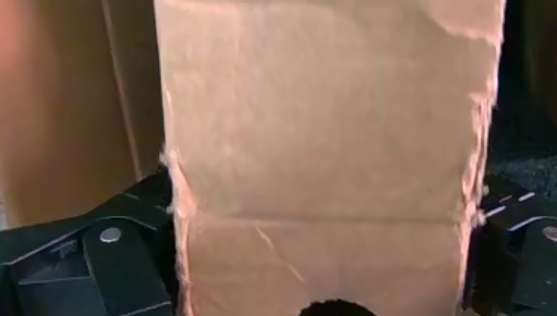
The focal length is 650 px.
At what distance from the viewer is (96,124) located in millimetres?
371

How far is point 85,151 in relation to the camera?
0.358m

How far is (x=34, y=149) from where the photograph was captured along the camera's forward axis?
0.302 metres

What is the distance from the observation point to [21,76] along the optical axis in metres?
0.292

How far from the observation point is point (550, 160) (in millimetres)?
375

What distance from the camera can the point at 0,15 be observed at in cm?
27.7

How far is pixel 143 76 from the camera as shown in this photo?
0.419 meters

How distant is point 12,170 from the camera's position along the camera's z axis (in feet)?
0.923

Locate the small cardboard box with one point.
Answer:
[331, 64]
